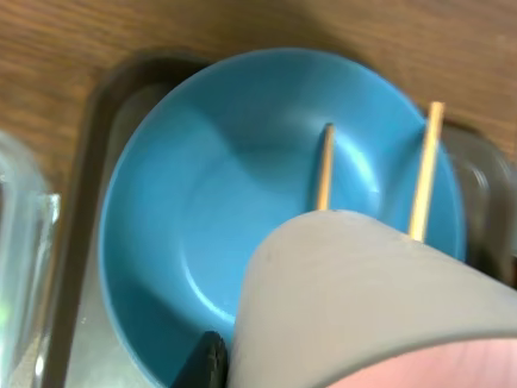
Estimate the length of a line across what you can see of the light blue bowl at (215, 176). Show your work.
True span ≈ 18.3 cm
Edges: (103, 282), (396, 88)
Span in the image = sqrt((396 - 103)^2 + (282 - 88)^2) = 351 px
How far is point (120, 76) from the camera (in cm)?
21.8
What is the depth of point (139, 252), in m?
0.215
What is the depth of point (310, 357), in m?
0.060
